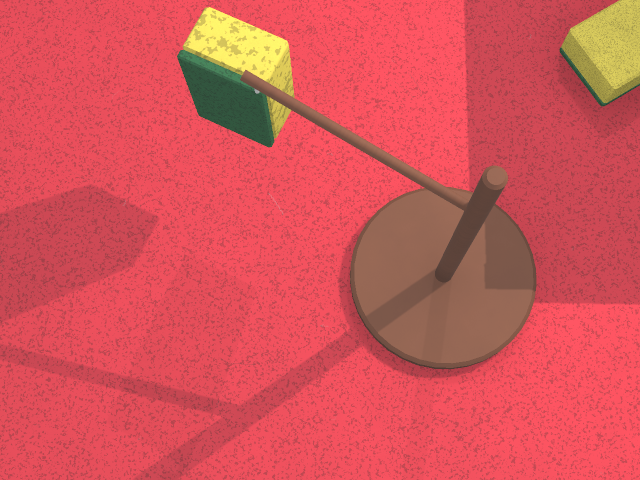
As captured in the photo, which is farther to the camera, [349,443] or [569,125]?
[569,125]

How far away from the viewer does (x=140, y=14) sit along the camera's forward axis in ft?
2.421

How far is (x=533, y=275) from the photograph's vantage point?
2.167 ft

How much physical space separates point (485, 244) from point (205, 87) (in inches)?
10.01

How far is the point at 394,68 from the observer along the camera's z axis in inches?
28.43

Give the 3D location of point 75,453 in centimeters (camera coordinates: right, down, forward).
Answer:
(-17.8, 15.5, 64.3)

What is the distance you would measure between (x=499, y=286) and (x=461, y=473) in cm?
13.9

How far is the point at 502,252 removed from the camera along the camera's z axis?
26.19 inches

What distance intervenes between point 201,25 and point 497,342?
1.023 feet

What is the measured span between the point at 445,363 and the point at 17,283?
33.0 centimetres

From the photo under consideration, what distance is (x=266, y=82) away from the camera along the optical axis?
0.491 m

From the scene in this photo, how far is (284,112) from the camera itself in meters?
0.573

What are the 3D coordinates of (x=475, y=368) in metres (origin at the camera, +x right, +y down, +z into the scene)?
(0.116, 0.095, 0.656)

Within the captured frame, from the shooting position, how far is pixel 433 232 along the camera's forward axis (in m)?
0.670

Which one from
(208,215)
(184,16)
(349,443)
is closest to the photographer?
(349,443)

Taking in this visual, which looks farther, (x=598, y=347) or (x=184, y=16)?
(x=184, y=16)

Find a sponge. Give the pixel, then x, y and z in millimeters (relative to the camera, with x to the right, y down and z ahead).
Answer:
(223, 69), at (-55, -98, 506)

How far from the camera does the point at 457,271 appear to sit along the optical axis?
0.662 m
